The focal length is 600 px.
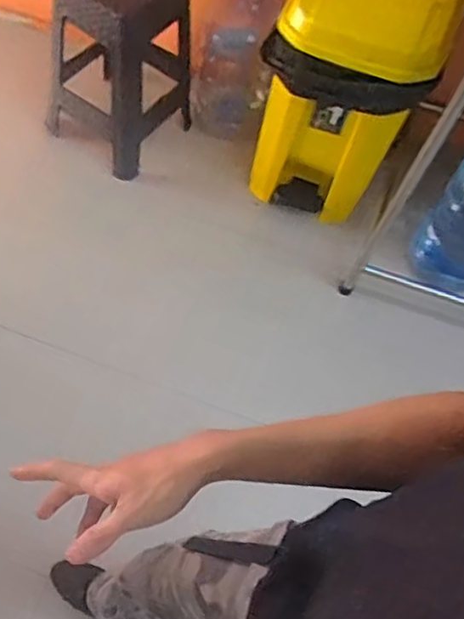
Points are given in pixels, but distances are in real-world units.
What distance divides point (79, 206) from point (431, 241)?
128.7 centimetres

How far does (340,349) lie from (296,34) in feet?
3.397

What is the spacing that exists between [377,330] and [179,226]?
30.18 inches

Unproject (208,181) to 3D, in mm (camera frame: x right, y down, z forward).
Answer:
(-105, -435, 2286)

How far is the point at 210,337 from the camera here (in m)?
2.360

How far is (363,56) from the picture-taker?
5.303 ft

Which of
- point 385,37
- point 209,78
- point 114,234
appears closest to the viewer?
point 385,37

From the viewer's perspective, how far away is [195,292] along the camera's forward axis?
2.414m

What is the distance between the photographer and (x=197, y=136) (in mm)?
2263

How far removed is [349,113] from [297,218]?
40.8 centimetres

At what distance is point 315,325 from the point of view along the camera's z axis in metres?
2.254

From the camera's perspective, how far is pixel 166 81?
212.3 centimetres

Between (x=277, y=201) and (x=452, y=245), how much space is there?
555 mm

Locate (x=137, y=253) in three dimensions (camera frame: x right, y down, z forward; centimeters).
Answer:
(-39.0, -20.5, 242.1)

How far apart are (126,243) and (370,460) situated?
2025mm

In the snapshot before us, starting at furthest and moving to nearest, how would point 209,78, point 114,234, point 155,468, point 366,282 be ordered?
1. point 114,234
2. point 209,78
3. point 366,282
4. point 155,468

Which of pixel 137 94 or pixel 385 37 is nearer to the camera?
pixel 385 37

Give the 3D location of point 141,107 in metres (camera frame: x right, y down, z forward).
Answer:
(-0.328, -0.661, 2.169)

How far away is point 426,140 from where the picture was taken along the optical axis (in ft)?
6.188

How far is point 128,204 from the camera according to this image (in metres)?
2.227

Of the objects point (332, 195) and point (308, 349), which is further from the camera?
point (308, 349)

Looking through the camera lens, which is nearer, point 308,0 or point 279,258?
point 308,0

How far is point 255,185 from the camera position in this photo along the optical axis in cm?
215.4
